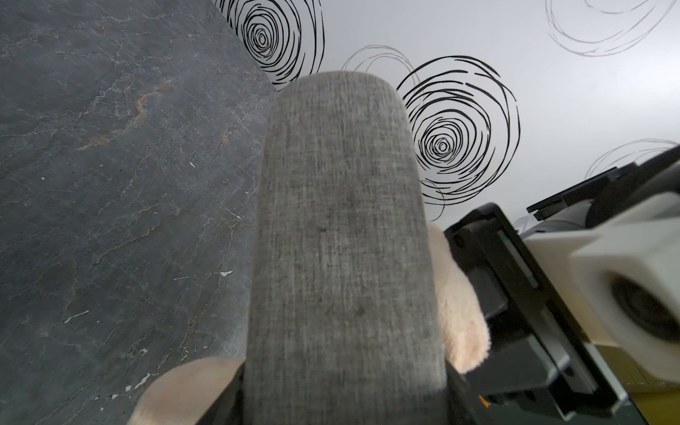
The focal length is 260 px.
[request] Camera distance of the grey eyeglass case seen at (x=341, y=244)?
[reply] 8.3 cm.
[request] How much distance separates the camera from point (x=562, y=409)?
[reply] 12.2 cm.
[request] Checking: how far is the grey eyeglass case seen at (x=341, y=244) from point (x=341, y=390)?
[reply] 3.7 cm.
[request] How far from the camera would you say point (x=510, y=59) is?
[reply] 52.0 cm.
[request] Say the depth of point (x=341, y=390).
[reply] 6.9 cm.
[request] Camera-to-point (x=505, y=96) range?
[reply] 55.0 cm.
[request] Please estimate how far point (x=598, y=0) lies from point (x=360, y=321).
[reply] 69.0 cm.
